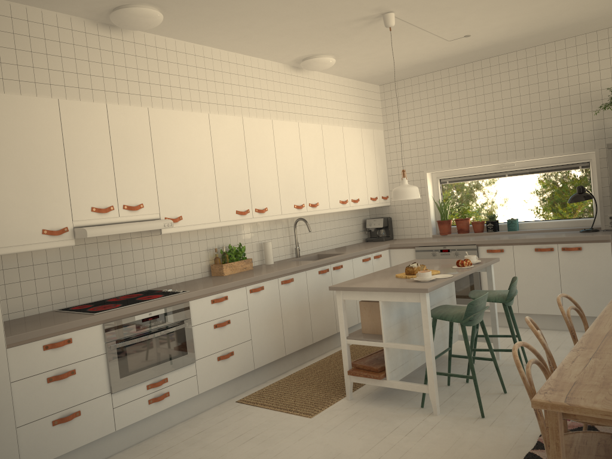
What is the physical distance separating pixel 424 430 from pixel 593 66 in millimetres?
4050

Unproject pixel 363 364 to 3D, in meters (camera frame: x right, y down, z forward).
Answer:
(0.42, 1.02, 3.90)

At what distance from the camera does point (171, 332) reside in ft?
12.3

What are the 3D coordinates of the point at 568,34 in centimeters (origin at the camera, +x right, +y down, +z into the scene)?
(260, -189, 524)

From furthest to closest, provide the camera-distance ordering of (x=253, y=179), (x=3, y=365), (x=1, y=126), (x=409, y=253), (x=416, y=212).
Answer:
1. (x=416, y=212)
2. (x=409, y=253)
3. (x=253, y=179)
4. (x=1, y=126)
5. (x=3, y=365)

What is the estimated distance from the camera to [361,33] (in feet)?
14.9

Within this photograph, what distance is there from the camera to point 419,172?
6520 mm

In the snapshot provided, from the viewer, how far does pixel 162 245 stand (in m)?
4.41

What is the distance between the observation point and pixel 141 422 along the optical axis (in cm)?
359

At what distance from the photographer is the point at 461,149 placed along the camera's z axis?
6.16m

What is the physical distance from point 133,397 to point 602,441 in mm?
2709

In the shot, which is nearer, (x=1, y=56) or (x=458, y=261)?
(x=1, y=56)

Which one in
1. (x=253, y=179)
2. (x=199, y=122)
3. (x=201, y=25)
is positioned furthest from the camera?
(x=253, y=179)

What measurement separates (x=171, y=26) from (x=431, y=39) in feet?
7.92

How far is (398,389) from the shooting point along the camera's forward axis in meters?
4.08

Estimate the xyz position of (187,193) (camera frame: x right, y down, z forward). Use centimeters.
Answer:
(-94, -26, 422)

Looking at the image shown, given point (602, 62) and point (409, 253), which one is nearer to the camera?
point (602, 62)

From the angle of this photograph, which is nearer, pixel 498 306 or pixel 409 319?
pixel 409 319

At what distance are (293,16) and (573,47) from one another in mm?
3129

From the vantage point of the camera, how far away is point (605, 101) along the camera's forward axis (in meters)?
5.23

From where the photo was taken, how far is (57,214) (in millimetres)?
3388

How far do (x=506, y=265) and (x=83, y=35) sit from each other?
4345 millimetres

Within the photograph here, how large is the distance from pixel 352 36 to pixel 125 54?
1.93 metres
